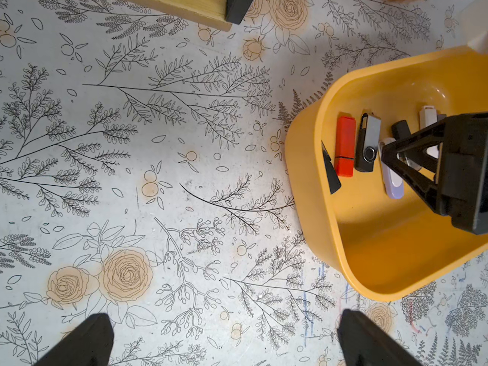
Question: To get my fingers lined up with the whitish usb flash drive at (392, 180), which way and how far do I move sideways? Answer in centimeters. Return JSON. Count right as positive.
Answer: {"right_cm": 17.7}

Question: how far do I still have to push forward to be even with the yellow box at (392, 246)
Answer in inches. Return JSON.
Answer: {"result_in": 5.2}

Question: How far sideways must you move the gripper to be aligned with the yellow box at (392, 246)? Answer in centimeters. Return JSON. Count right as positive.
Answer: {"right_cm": 16.9}

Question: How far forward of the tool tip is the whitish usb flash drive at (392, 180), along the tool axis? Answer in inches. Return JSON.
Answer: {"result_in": 6.6}

